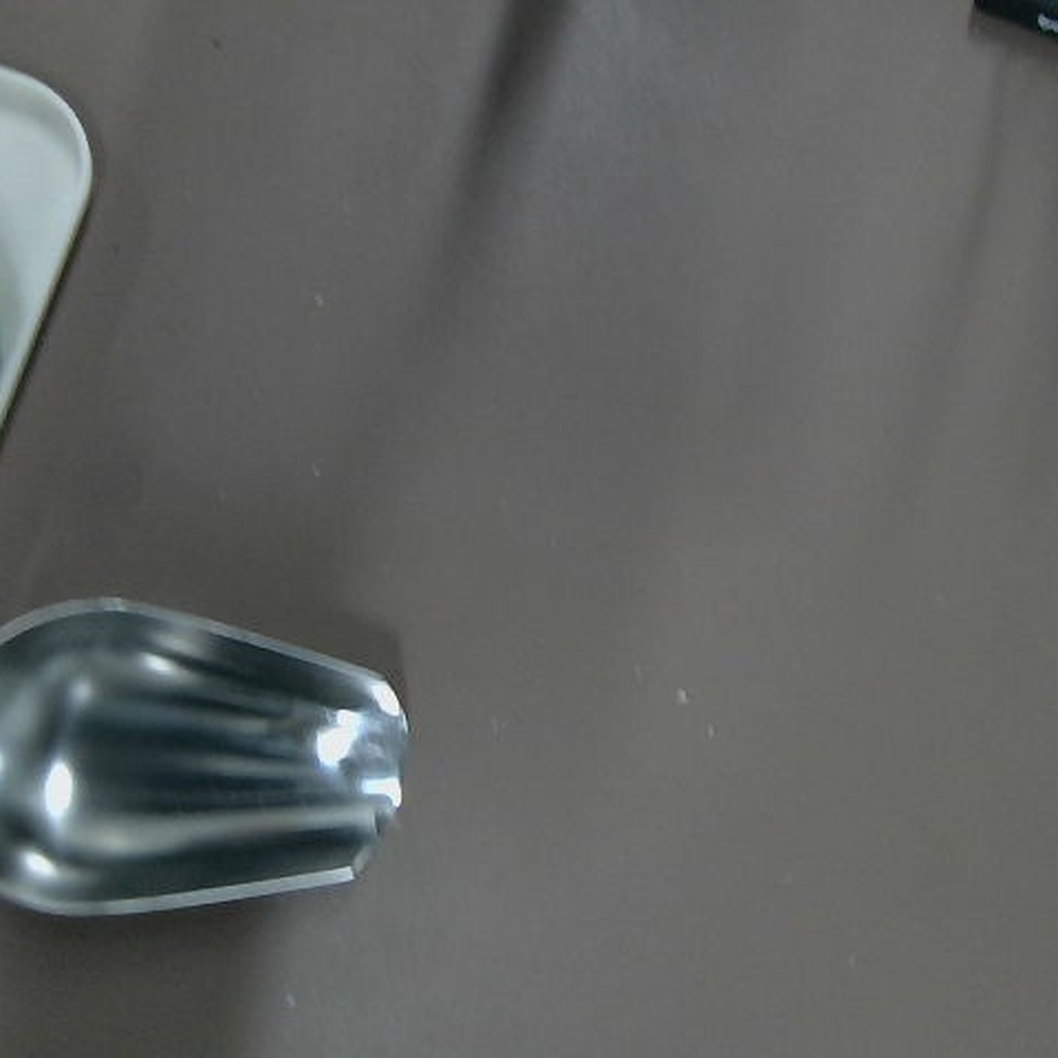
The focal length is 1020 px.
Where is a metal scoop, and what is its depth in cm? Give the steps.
Position in the image: (126, 759)
Opposite edges: (123, 602), (123, 911)
Size in the image = 911 - 602 = 309 px
Actual size ≈ 9.9 cm
Depth = focal length × actual size / size in the image = 1020 × 9.9 / 309 = 32.7 cm
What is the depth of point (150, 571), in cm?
36.5
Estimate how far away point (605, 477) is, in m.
0.39
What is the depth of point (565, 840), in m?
0.38
